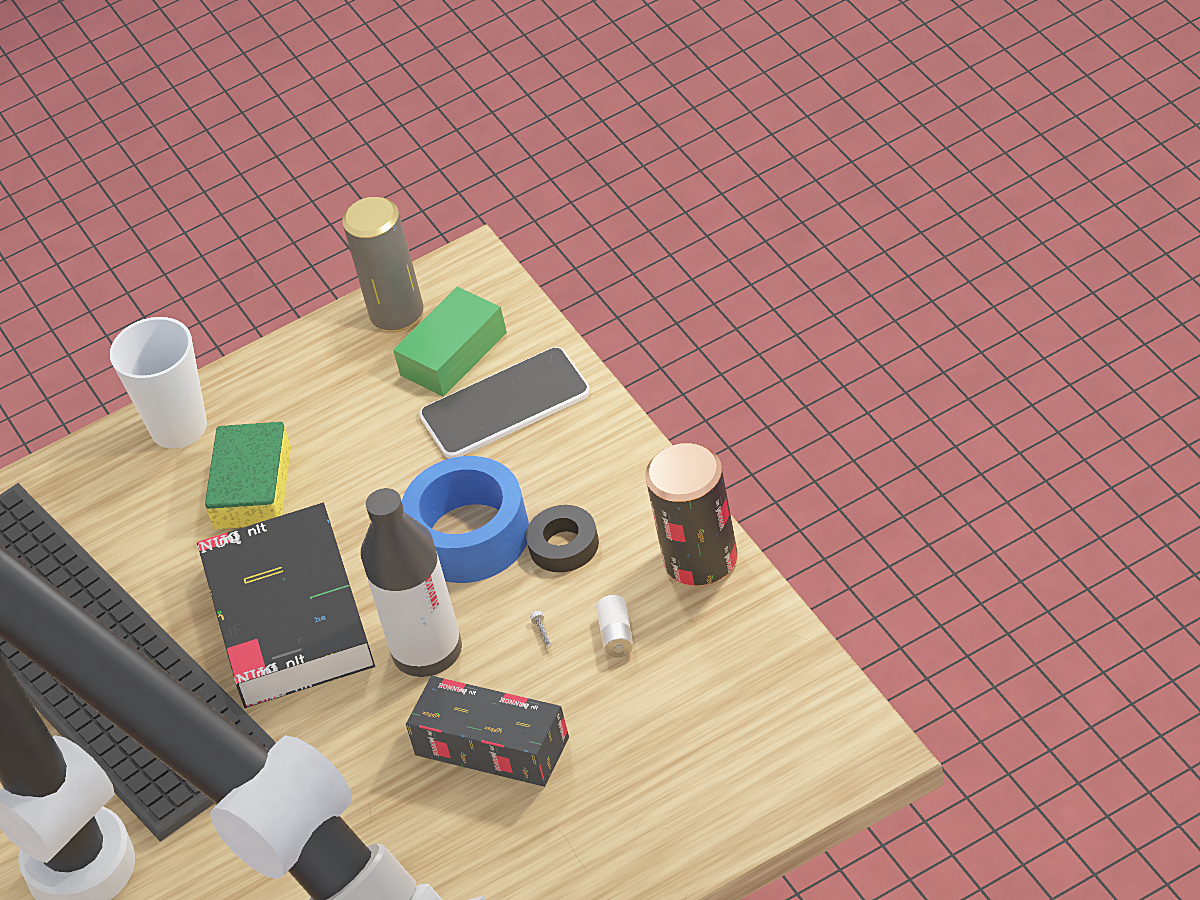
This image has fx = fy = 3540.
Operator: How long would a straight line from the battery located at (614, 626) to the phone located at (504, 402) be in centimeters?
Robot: 31 cm
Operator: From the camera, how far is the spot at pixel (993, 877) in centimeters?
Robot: 364 cm
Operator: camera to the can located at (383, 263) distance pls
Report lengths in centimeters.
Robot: 330 cm
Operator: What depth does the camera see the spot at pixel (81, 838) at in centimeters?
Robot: 293 cm
